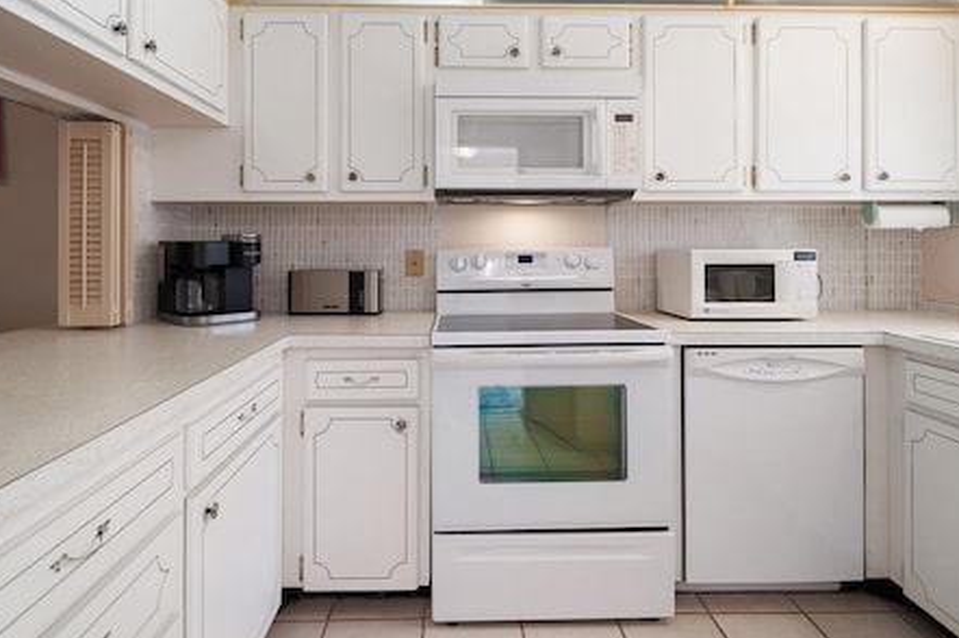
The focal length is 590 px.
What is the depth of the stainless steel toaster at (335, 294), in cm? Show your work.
Opposite edges: (287, 292), (384, 292)
Actual size ~ 39.5 cm
Size in pixels = 384 - 287 = 97 px
Depth = focal length * actual size / size in pixels = 590 * 39.5 / 97 = 240.3 cm
